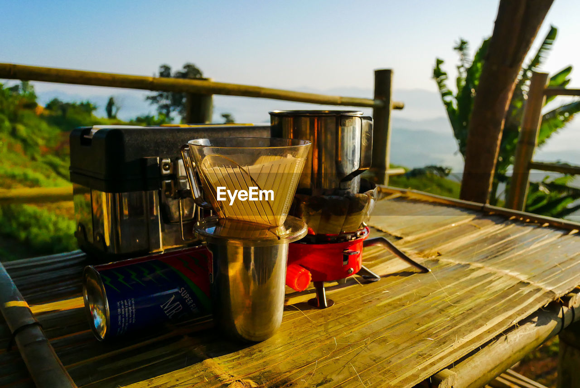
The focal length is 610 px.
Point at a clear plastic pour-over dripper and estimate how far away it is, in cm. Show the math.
Pixel: (246, 176)
Edges: (186, 168), (297, 181)
Size in the image = √((297 - 186)² + (181 - 168)²) = 112 px
True size ≈ 10.5 cm
Depth = focal length × true size / size in the image = 610 × 10.5 / 112 = 57.2 cm
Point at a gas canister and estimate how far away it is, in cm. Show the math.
Pixel: (147, 292)
Edges: (85, 308), (208, 274)
Size in the image = √((208 - 85)² + (308 - 274)²) = 128 px
True size ≈ 13.0 cm
Depth = focal length × true size / size in the image = 610 × 13.0 / 128 = 62.0 cm
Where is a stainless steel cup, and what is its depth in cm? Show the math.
Pixel: (248, 273)
Edges: (248, 223), (248, 340)
Size in the image = 340 - 223 = 117 px
True size ≈ 11.4 cm
Depth = focal length × true size / size in the image = 610 × 11.4 / 117 = 59.4 cm
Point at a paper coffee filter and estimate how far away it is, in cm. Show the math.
Pixel: (254, 177)
Edges: (206, 182), (295, 190)
Size in the image = √((295 - 206)² + (190 - 182)²) = 89 px
True size ≈ 8.4 cm
Depth = focal length × true size / size in the image = 610 × 8.4 / 89 = 57.6 cm
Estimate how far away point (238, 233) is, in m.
0.572
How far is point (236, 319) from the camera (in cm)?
60.0
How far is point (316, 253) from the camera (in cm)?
69.7
